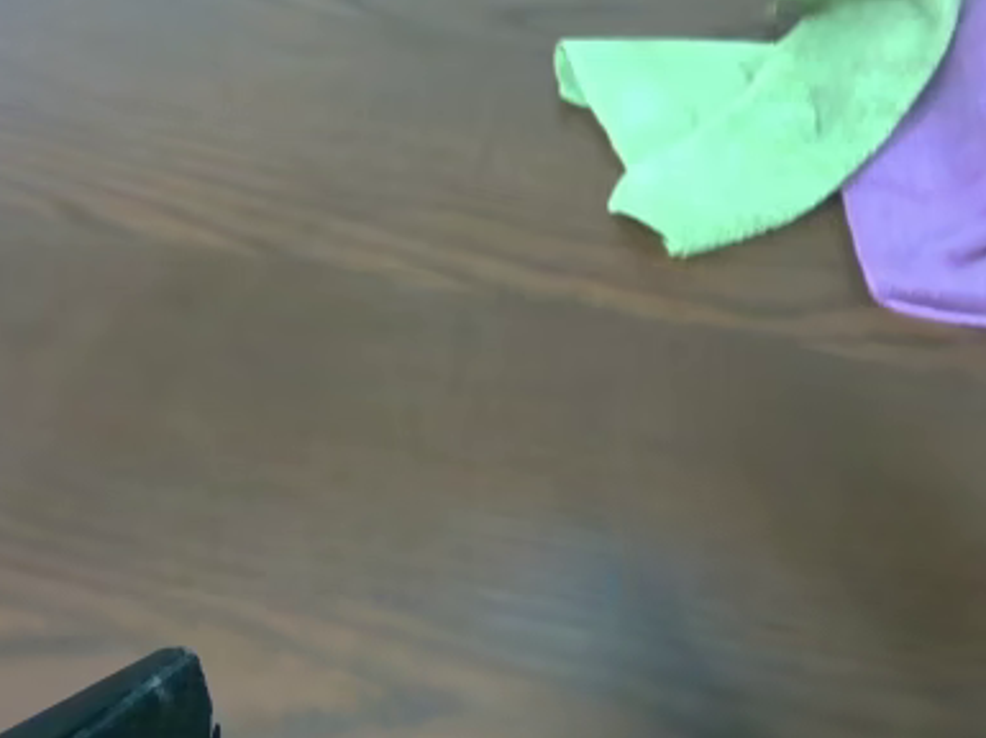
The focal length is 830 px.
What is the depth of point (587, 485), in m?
0.316
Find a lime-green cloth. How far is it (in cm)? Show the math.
Location: (746, 124)
Endpoints: (619, 153), (954, 25)
Size in the image = √((954 − 619)² + (153 − 25)²) = 359 px
Actual size ≈ 18.5 cm
Distance from the camera = focal length × actual size / size in the image = 830 × 18.5 / 359 = 42.8 cm
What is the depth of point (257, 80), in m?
0.457
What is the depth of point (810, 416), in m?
0.346
